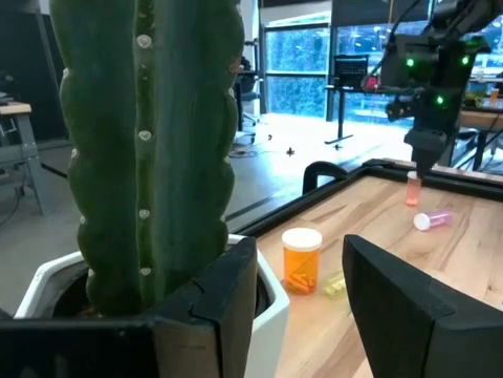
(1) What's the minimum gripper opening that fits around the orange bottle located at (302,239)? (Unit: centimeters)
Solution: 3.9cm.
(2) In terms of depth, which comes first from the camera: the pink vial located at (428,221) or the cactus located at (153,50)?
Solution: The cactus.
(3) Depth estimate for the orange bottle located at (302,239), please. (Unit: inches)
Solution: 15.0in.
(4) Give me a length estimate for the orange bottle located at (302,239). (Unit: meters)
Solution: 0.076m.
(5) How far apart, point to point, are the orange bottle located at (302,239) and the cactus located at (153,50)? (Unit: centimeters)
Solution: 29.9cm.
